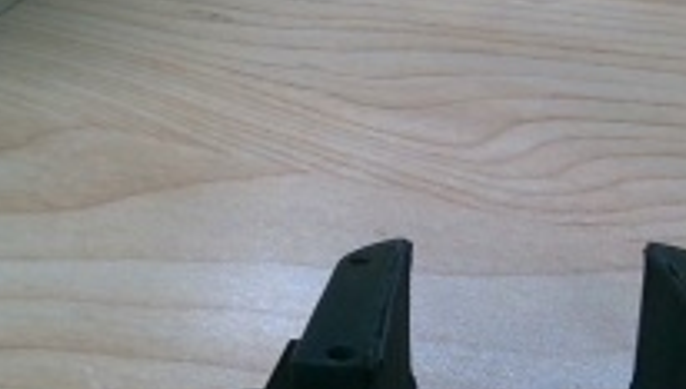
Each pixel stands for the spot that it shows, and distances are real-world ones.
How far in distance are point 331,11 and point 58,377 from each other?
10.4 centimetres

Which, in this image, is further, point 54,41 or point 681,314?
point 54,41

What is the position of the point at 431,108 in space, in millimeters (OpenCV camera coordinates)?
(20, -19, 159)

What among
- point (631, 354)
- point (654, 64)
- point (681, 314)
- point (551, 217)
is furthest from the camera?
point (654, 64)

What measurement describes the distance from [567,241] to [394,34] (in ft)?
0.23

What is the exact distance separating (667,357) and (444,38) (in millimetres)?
108

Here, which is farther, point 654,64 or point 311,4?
point 311,4

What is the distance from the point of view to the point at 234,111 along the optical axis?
0.17 metres

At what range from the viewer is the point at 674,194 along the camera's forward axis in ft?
0.44

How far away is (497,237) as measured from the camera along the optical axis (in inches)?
5.34

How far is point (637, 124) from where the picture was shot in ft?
0.48

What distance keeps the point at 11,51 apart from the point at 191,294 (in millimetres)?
92

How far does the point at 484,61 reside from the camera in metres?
0.17

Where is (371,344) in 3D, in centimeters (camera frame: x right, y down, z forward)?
(0.3, 1.6, 7.5)

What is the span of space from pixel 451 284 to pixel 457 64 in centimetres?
5.8

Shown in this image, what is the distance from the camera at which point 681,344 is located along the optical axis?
7.9cm

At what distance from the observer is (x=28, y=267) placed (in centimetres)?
15.1

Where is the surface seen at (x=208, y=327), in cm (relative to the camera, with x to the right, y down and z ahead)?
(-2.4, 2.4, 13.5)

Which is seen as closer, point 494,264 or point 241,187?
point 494,264

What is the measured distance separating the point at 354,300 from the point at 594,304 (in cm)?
5.8

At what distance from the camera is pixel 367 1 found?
7.30 inches

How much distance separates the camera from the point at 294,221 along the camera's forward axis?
14.7 centimetres

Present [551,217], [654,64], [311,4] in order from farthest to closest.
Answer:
[311,4]
[654,64]
[551,217]
